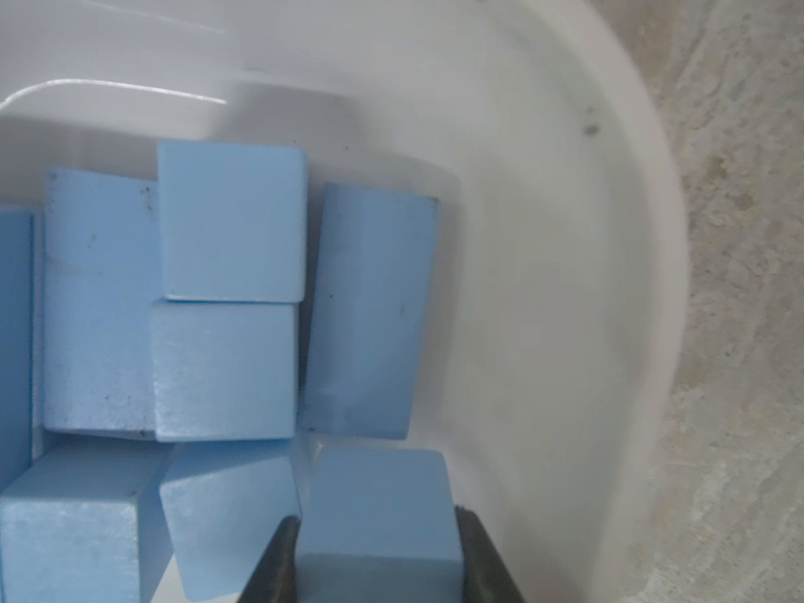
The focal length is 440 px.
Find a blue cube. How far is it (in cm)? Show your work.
Position in the image: (377, 540)
Endpoints: (296, 549), (461, 549)
Size in pixels = 461 - 296 = 165 px
Actual size ~ 2.8 cm
Depth = focal length * actual size / size in pixels = 440 * 2.8 / 165 = 7.5 cm
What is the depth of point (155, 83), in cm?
11.0
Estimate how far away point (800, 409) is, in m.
0.150
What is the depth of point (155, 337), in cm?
9.6
